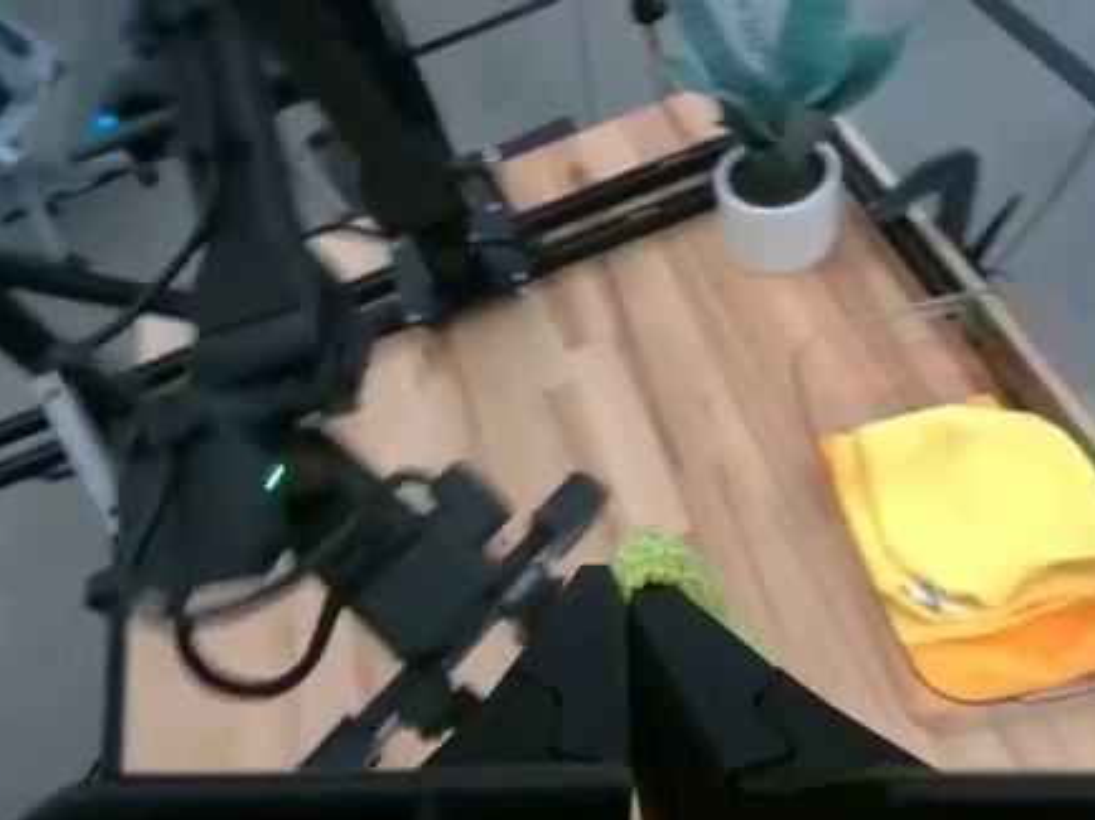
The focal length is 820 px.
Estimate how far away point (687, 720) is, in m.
0.072
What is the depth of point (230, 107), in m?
0.375
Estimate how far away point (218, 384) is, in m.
0.357
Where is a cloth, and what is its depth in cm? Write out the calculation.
Pixel: (1025, 606)
Opposite edges: (945, 408), (1059, 686)
Span in pixels = √((1059 − 945)² + (686 − 408)²) = 300 px
Real span ≈ 18.3 cm
Depth = focal length × real span ÷ span in pixels = 820 × 18.3 ÷ 300 = 50.0 cm
